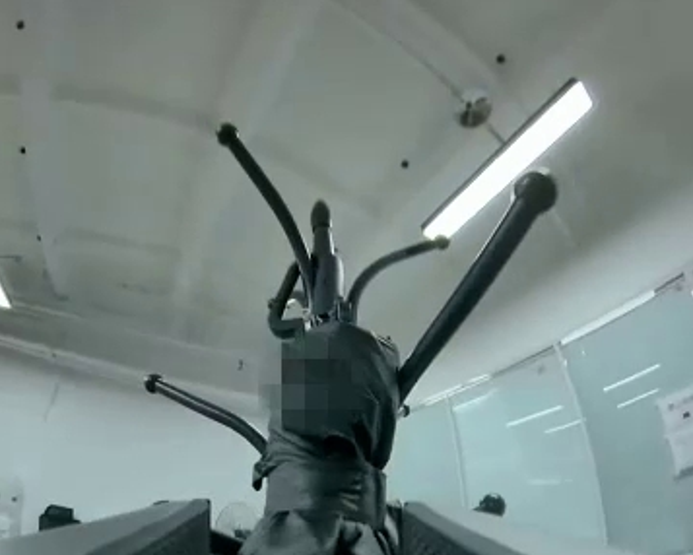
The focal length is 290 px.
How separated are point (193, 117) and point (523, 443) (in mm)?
3752

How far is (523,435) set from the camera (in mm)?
2061

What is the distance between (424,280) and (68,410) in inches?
183.92

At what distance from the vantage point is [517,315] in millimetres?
2650

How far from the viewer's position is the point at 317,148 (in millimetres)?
2525

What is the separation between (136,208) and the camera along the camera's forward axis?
2.538 metres

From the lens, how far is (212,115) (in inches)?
85.82

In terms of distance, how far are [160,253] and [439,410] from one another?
3.533 meters

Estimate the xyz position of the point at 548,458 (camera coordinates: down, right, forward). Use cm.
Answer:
(127.5, 163.4, 180.7)

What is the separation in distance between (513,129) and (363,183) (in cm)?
134.4

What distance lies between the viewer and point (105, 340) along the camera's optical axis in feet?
9.615

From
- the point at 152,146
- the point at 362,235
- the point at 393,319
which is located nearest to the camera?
the point at 152,146

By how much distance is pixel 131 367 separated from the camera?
2942 mm

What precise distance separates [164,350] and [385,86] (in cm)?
379.5

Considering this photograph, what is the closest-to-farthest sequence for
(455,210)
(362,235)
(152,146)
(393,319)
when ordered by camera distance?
1. (455,210)
2. (152,146)
3. (362,235)
4. (393,319)

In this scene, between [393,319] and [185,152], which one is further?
[393,319]

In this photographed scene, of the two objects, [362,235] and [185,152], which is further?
[362,235]

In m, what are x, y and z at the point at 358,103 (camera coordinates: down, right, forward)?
(-1.381, 0.121, 2.301)

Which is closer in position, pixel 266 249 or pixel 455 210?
pixel 455 210

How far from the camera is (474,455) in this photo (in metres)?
2.288

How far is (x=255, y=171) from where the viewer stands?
0.284 metres

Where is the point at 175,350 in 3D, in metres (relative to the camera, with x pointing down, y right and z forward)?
(0.903, -2.295, 3.434)

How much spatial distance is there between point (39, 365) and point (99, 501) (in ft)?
6.550
